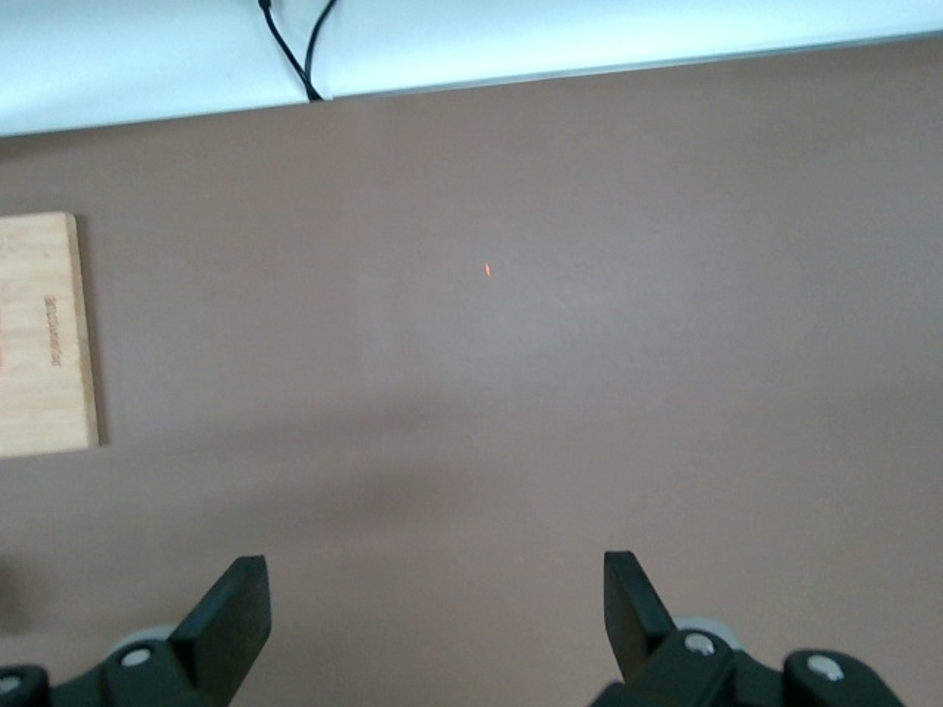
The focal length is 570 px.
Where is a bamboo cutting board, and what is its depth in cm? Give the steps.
Pixel: (47, 396)
Edge pixels: (48, 214), (48, 451)
Size in the image = 451 - 214 = 237 px
Physical size ~ 23.6 cm
Depth = focal length * physical size / size in the image = 570 * 23.6 / 237 = 56.8 cm
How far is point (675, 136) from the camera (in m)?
0.591
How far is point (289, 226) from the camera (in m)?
0.583
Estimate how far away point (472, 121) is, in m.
0.587
